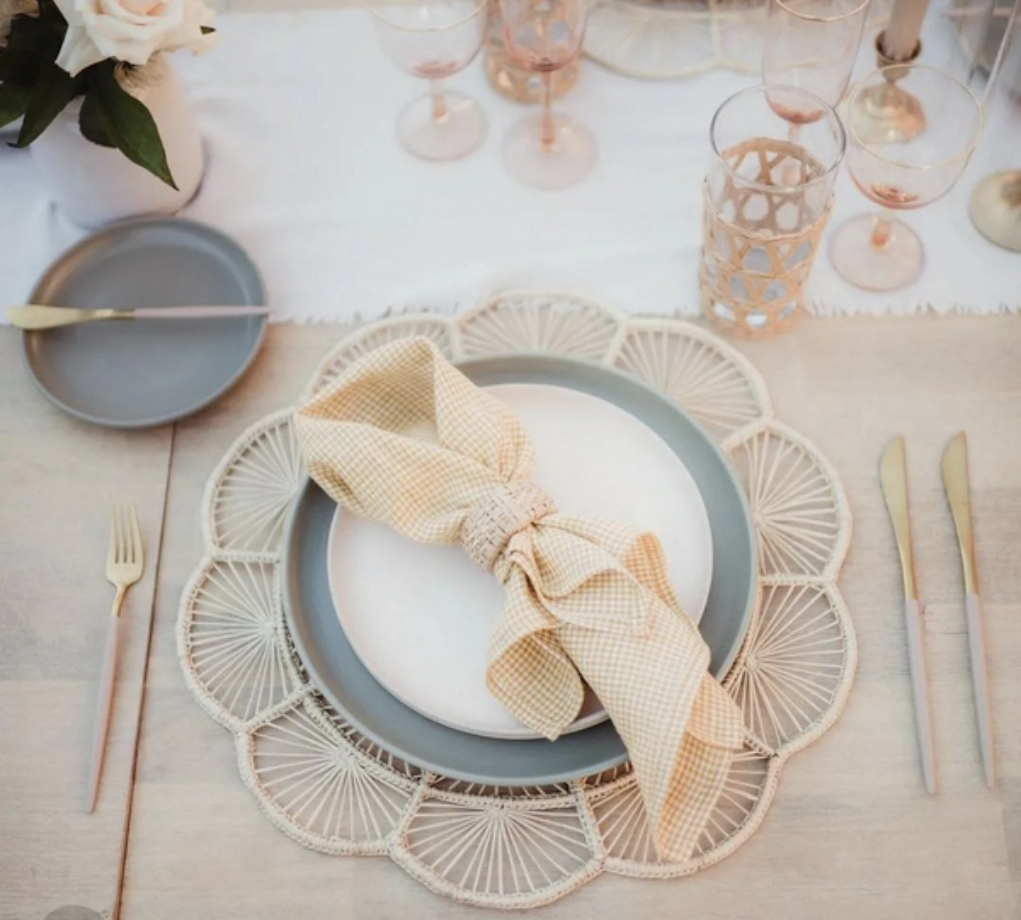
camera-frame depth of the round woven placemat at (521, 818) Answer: 35.7 inches
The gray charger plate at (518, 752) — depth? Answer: 35.7 inches
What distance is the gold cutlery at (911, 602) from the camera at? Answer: 37.2 inches
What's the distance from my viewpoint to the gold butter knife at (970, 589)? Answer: 37.2 inches
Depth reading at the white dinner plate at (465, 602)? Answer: 37.0 inches
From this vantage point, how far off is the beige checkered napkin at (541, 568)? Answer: 35.0 inches
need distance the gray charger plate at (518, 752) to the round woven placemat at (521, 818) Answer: 1.4 inches
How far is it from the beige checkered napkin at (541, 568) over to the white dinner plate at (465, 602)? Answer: 2.8 inches
